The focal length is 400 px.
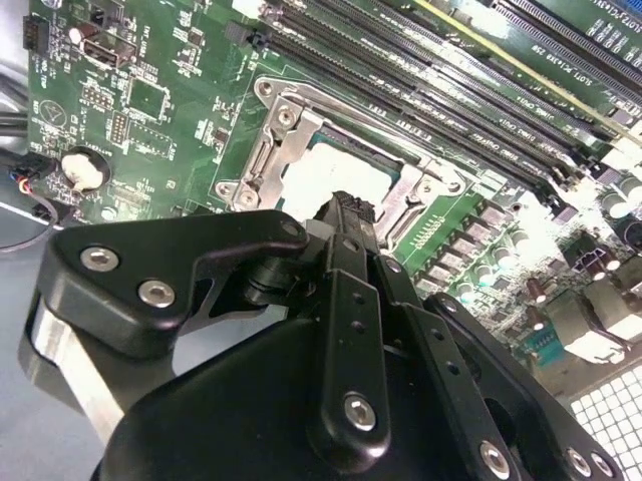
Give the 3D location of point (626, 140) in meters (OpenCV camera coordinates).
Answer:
(0.112, -0.036, 0.143)

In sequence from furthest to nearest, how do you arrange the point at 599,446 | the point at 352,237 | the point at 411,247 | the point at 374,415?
the point at 411,247
the point at 352,237
the point at 599,446
the point at 374,415

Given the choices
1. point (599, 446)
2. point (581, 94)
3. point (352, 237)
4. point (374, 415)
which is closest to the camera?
point (374, 415)

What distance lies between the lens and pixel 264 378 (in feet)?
0.23

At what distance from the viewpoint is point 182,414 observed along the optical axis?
0.186 feet

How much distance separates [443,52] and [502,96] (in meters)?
0.03

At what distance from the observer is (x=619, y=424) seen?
0.19m

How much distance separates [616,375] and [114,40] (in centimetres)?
27.3

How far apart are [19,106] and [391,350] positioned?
0.22 metres

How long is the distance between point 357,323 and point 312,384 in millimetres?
18

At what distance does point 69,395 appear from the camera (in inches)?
2.98

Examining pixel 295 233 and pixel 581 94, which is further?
pixel 581 94

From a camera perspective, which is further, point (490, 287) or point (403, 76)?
point (490, 287)

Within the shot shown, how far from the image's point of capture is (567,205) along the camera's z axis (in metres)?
0.16

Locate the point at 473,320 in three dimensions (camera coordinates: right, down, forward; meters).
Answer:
(0.045, 0.024, 0.115)

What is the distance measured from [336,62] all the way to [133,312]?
0.411 feet

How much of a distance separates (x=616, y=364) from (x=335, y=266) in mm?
180

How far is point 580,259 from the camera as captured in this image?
0.609 feet

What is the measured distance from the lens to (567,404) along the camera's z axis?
21.2 cm

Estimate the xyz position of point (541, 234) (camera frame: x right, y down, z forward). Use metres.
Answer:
(0.108, -0.002, 0.193)

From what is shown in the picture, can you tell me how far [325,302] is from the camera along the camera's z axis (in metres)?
0.09

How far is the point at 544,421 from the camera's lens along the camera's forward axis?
8.5cm

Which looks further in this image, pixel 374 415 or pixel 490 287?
pixel 490 287
